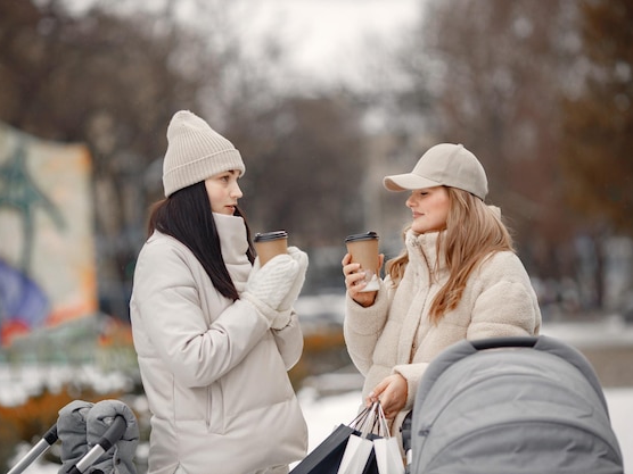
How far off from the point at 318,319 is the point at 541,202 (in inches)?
543

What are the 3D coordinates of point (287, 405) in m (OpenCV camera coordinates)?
(-0.11, 0.63, 7.48)

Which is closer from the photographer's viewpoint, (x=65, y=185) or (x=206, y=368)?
(x=206, y=368)

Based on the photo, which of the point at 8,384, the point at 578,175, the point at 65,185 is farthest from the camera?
the point at 578,175

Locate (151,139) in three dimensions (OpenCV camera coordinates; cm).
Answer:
(-468, -278, 5724)

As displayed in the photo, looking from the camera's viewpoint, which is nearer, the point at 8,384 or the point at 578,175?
the point at 8,384

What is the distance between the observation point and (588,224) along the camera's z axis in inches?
2612

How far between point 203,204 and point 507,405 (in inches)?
76.0

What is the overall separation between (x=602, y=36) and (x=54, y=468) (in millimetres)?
26029

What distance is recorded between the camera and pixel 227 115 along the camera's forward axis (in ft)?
205

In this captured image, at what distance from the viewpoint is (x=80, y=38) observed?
1936 inches

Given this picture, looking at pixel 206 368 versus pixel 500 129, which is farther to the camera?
pixel 500 129

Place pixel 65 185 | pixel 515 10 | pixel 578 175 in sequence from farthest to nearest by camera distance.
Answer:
pixel 515 10 > pixel 578 175 > pixel 65 185

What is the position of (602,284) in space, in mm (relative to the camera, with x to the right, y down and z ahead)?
(11067, 1848, 77818)

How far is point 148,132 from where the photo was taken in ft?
185

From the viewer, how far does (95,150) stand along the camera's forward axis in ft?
185

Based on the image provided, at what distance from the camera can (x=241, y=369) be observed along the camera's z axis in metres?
7.31

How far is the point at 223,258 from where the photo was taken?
756 cm

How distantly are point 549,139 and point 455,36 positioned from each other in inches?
176

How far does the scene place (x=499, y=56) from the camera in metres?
64.3

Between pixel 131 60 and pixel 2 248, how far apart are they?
66.8 ft

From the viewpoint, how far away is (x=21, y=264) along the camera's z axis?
111ft

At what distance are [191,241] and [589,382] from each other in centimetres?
177
